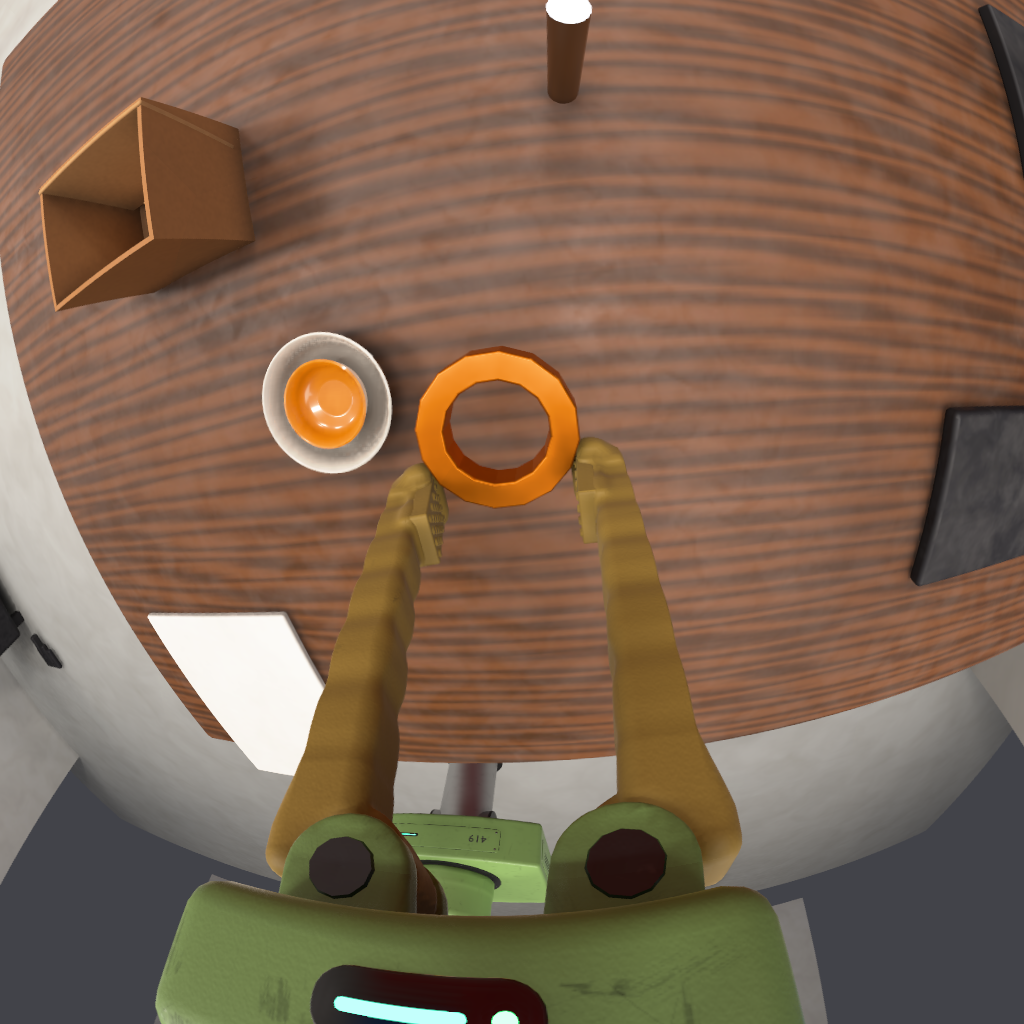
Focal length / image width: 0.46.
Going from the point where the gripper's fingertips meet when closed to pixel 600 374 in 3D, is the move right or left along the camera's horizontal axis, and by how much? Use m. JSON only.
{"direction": "right", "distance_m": 0.073}

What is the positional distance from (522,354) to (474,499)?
0.178ft

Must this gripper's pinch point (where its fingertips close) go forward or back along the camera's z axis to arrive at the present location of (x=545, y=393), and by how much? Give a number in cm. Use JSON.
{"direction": "back", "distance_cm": 2.4}

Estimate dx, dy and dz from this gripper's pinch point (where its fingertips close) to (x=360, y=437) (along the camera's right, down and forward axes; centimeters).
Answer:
(-13.1, -5.5, 21.7)

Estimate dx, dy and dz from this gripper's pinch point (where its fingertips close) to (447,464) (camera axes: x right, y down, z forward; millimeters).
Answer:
(-21, -6, -10)

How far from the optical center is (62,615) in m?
2.146

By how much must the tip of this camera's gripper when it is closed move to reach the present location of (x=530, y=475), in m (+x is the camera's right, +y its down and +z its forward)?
(0.008, -0.002, -0.011)

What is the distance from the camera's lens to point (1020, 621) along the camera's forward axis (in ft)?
1.493

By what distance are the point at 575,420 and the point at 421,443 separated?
5.3 centimetres

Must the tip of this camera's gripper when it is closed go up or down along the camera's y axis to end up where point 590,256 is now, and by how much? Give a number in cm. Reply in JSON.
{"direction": "up", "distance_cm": 18.7}

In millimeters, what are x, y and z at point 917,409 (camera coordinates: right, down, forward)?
(411, -104, 341)

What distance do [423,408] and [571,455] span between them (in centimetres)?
5.3

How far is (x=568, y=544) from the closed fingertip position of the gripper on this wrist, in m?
0.274

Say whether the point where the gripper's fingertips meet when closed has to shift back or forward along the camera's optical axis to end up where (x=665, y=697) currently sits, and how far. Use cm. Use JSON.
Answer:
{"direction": "back", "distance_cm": 10.8}

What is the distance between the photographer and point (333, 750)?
6.5 cm

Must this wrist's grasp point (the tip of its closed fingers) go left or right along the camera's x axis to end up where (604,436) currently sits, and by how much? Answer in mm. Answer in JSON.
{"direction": "right", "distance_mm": 80}

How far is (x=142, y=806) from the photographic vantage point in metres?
3.893

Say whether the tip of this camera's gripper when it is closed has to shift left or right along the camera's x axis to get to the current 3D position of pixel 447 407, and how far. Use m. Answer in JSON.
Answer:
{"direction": "left", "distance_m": 0.020}

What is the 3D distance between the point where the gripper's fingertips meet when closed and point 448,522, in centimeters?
27.1

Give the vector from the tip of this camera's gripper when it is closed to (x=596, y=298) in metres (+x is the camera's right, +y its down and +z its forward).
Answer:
(0.067, -0.156, 0.163)
